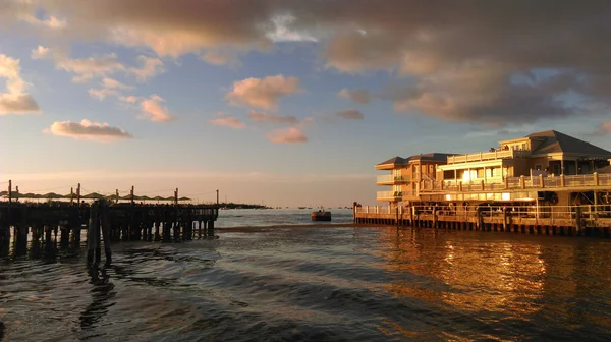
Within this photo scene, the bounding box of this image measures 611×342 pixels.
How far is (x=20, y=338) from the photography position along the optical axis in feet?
44.7

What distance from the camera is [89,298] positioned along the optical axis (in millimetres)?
19078

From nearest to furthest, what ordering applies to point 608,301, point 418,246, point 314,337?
point 314,337
point 608,301
point 418,246

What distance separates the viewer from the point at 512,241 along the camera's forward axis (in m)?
40.5

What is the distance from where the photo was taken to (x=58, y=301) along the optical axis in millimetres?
18344

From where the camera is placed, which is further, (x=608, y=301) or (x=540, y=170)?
(x=540, y=170)

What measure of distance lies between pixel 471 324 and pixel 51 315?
49.8 ft

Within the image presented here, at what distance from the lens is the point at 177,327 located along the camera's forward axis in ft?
47.9

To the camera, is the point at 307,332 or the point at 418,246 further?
the point at 418,246

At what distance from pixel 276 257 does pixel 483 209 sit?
37.0m

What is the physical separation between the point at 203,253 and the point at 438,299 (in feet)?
76.0

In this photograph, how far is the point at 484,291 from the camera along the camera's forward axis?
19.2 metres

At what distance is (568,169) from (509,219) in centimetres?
1352

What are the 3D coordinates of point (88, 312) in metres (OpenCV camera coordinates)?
(-8.30, 5.42, 16.59)

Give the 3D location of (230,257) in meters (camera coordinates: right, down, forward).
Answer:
(-5.80, 6.66, 33.66)

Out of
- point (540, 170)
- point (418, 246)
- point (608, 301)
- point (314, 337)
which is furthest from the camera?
point (540, 170)

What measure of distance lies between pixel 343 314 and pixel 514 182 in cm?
4431

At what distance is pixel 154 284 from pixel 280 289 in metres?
6.74

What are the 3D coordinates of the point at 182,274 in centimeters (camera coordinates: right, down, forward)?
(-719, 605, 2545)

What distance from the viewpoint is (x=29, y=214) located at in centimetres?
3928

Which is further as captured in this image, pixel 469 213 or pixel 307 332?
pixel 469 213

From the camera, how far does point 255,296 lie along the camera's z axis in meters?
19.1

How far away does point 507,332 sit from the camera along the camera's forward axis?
44.6 feet
